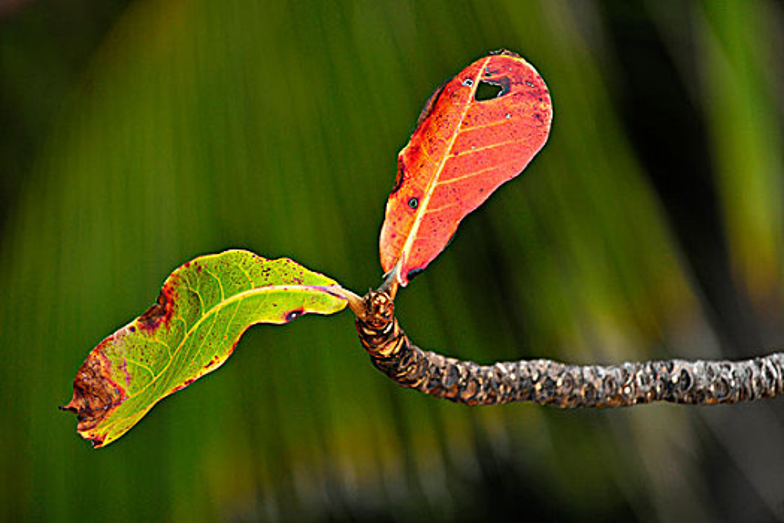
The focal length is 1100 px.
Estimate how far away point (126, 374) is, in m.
0.34
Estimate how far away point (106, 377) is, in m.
0.34
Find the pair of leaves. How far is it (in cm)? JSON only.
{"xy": [287, 289], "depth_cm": 37.5}
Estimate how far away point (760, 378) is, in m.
0.48
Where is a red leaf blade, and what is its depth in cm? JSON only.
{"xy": [463, 156], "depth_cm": 43.4}
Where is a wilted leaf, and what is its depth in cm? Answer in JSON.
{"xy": [188, 335], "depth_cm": 35.6}
